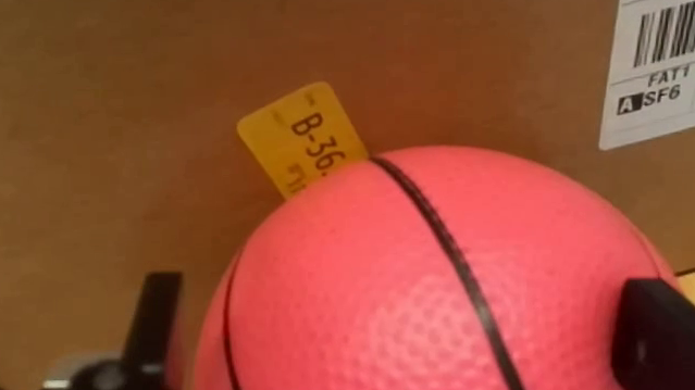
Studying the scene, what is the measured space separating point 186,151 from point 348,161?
0.143 feet

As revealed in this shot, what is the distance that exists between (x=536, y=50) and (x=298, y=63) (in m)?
0.060

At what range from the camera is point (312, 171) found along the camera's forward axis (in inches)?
8.32

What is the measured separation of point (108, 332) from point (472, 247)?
0.131 metres

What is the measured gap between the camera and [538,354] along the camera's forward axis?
0.148 meters

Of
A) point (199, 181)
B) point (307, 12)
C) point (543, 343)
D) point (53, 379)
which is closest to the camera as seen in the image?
point (543, 343)

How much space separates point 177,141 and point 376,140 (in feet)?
0.171

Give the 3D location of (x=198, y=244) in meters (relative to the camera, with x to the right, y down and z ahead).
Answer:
(-0.042, 0.014, 0.221)

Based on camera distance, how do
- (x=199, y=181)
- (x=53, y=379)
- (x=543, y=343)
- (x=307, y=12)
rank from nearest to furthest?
1. (x=543, y=343)
2. (x=307, y=12)
3. (x=199, y=181)
4. (x=53, y=379)

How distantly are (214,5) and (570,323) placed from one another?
0.096 m

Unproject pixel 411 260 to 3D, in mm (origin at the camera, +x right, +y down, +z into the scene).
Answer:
(12, 12, 156)

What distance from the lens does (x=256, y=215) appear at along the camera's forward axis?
0.218 metres

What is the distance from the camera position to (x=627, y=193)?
0.837 feet

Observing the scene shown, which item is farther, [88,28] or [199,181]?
[199,181]

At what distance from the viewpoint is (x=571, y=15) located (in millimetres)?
198

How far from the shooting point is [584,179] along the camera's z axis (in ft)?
0.804

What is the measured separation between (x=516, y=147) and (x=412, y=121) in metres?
0.035

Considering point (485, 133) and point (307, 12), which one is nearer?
point (307, 12)

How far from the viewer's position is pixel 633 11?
20.2cm

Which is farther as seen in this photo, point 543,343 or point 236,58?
point 236,58

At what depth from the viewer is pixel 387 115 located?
8.06 inches

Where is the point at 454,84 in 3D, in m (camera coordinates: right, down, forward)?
(0.026, -0.028, 0.203)

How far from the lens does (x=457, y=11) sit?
18.8 cm
